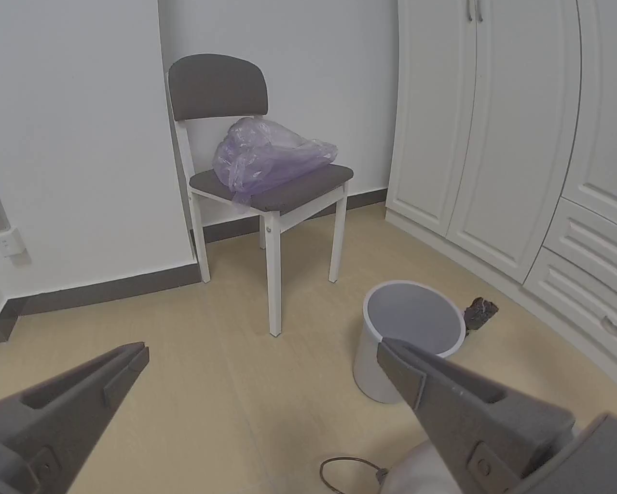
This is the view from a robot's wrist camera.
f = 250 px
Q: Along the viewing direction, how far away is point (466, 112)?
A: 85.5 cm.
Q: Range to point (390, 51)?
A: 117.6 cm.
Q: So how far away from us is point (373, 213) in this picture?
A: 153.3 cm.
